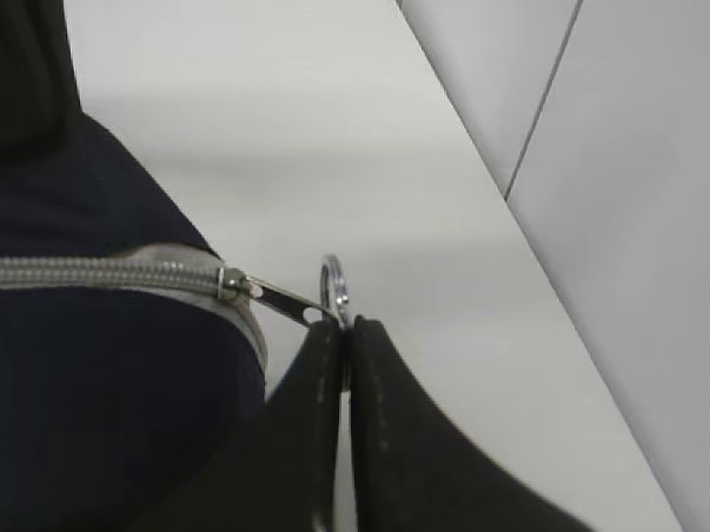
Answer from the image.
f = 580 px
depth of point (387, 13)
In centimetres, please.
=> Close to 71.0 cm.
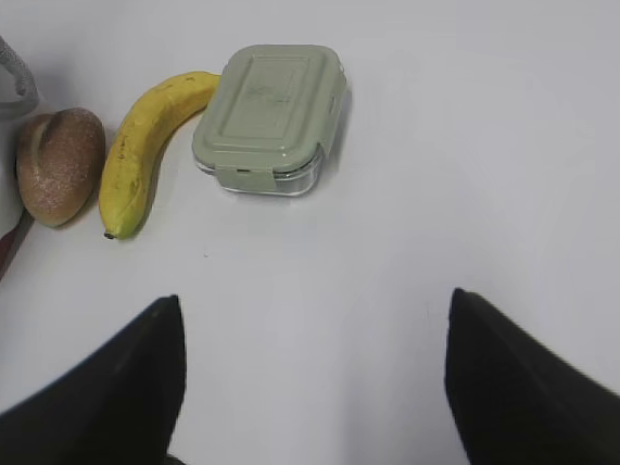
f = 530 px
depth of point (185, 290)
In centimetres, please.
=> Close to 40.9 cm.
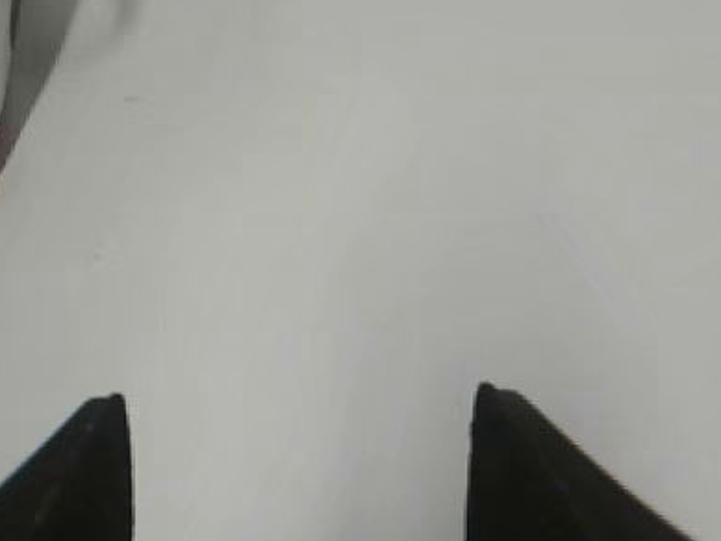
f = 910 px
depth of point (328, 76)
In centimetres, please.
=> Close to 47.1 cm.
